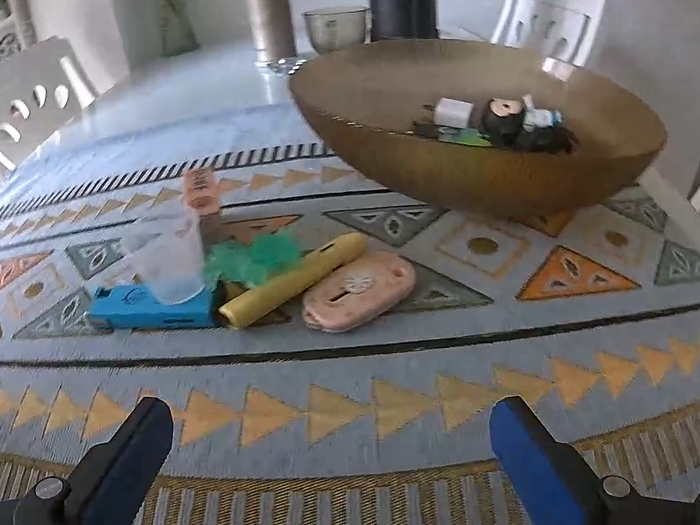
1. Which border of the image, left or right, is nearer to the pink card box located at (201, 192)?
left
2. Where, right or left, would the pink card box located at (201, 192) be in a left-right mirrored copy of the picture?
right
